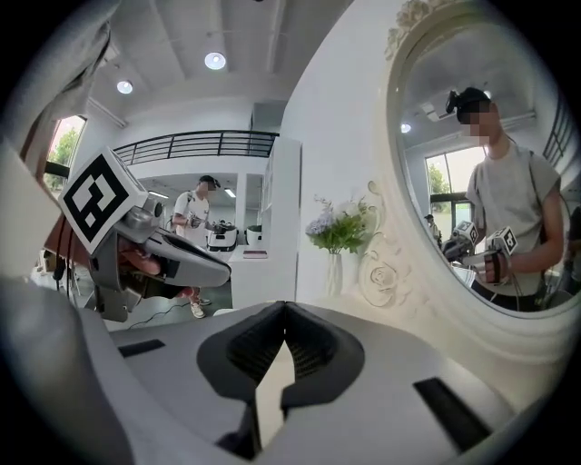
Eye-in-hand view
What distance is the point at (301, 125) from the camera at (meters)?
1.147 m or so.
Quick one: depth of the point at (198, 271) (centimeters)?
12.3 cm.
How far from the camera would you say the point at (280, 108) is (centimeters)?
I'd say 288.3 cm.
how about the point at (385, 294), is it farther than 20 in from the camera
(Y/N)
N
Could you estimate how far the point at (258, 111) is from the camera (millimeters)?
Depth: 2872 mm.
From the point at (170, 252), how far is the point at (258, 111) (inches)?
Close to 171.6 in.
